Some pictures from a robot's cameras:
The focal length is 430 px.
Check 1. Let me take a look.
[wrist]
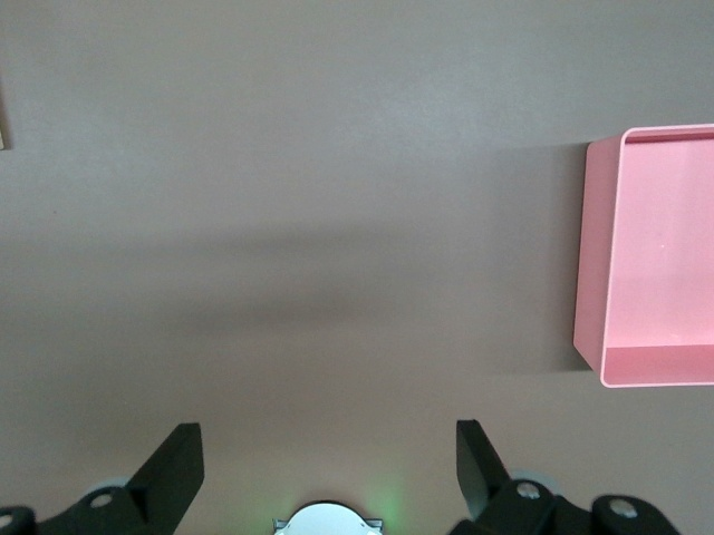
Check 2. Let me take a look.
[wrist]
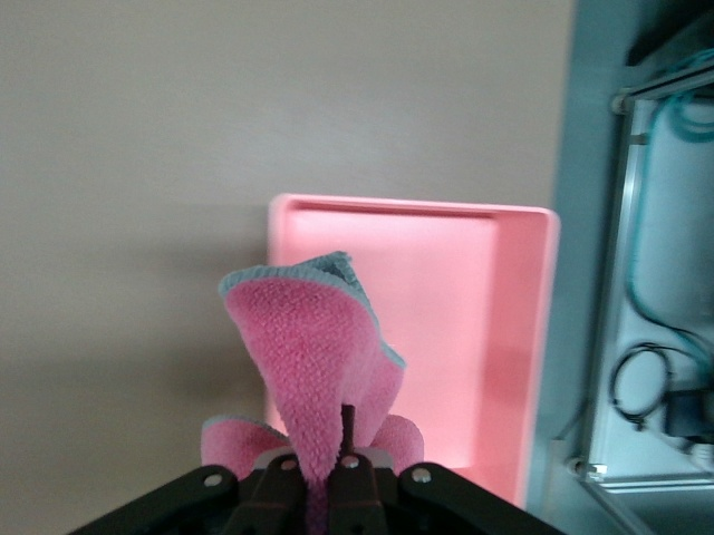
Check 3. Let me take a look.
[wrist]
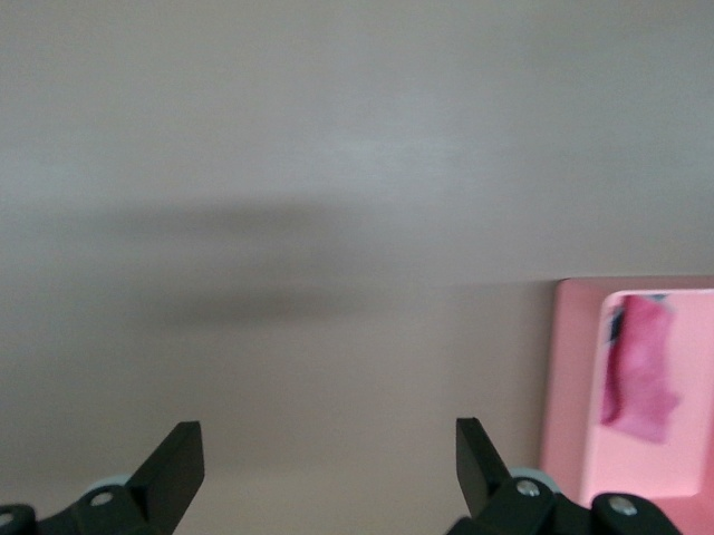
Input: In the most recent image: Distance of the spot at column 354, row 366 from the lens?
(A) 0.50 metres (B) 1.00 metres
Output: (A)
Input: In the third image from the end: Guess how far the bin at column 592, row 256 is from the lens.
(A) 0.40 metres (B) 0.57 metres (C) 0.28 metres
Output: (B)
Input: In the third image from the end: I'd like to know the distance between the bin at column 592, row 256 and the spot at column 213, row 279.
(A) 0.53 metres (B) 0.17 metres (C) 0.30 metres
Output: (A)
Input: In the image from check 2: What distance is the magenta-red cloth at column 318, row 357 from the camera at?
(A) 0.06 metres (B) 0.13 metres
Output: (B)
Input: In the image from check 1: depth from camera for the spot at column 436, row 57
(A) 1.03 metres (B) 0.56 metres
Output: (B)
